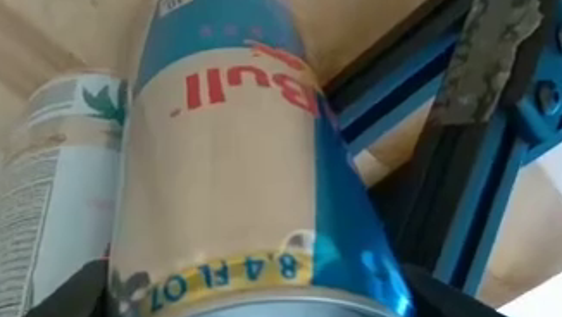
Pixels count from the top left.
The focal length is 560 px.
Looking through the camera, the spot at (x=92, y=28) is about 18.4cm away.
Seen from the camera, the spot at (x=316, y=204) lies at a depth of 8.8cm.
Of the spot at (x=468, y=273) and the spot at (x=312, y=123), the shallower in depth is the spot at (x=312, y=123).
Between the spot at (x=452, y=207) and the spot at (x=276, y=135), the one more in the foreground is the spot at (x=276, y=135).
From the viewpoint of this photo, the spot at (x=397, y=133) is 22.5cm away.
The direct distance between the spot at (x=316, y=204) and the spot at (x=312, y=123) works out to 2.4cm.
